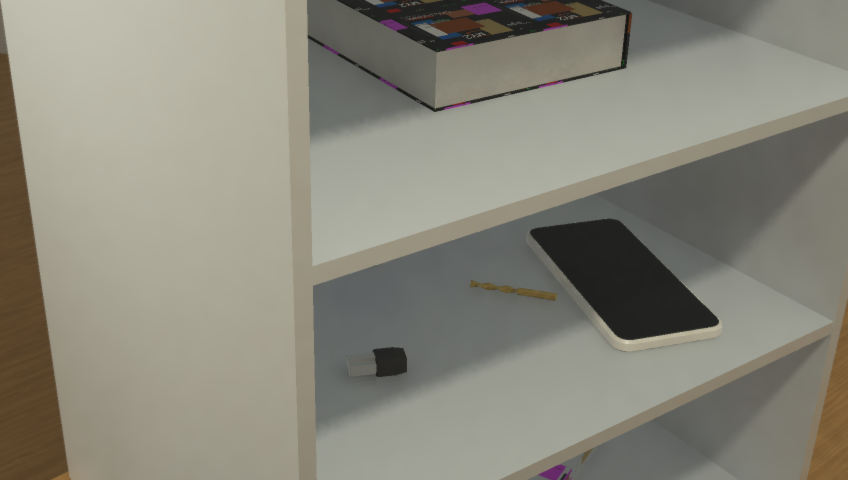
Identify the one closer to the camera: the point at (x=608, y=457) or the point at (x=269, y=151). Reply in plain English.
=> The point at (x=269, y=151) is in front.
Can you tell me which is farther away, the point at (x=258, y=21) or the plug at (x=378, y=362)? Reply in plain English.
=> Probably the plug at (x=378, y=362).
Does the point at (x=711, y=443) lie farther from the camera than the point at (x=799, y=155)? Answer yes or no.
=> yes
